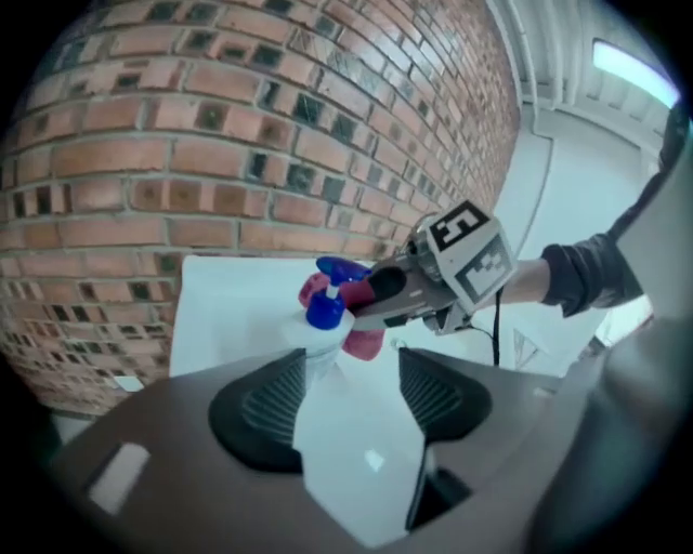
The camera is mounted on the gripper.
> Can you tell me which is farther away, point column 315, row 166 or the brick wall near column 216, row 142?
point column 315, row 166
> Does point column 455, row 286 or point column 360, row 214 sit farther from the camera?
point column 360, row 214
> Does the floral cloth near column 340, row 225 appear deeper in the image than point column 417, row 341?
No floral cloth in view.
